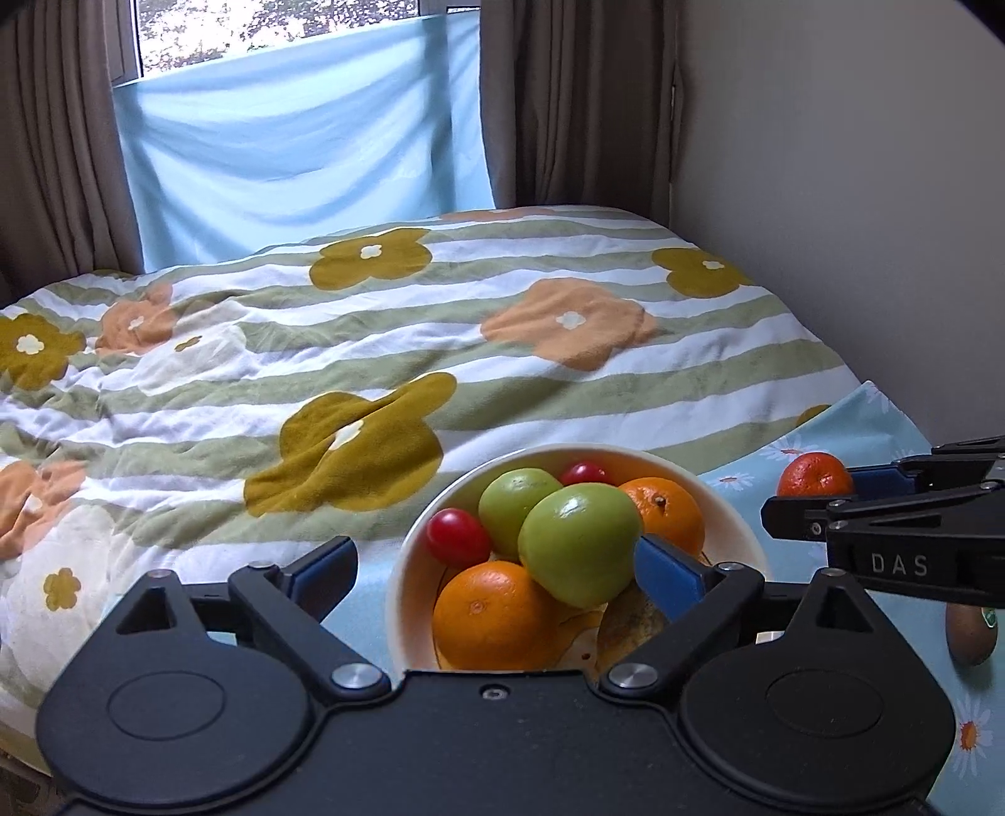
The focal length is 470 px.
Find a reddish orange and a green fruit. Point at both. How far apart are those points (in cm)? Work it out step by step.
Reddish orange: at (811, 474), depth ≈ 16.7 cm
Green fruit: at (581, 533), depth ≈ 18.3 cm
Difference in the image plane ≈ 10.3 cm
Depth difference = 18.3 − 16.7 = 1.6 cm
Straight-line distance = √(difference in the image plane² + depth difference²) = √(10.3² + 1.6²) = 10.4 cm
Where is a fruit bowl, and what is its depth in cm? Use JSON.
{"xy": [420, 576], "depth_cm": 23.2}
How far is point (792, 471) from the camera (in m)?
0.179
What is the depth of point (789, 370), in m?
0.634
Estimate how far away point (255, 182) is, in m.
1.120
